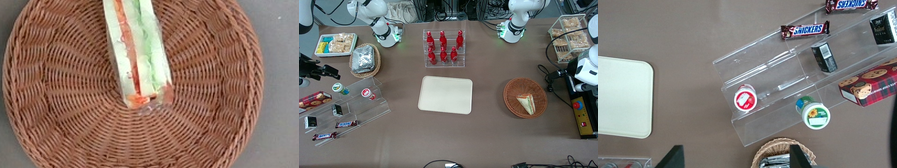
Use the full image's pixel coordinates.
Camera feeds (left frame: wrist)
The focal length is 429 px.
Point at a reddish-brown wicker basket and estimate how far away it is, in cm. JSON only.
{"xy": [65, 138], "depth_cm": 54.6}
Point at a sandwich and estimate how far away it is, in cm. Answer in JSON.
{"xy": [138, 42], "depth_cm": 42.5}
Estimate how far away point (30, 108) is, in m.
0.518
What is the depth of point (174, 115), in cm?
53.2
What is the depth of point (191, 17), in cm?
49.4
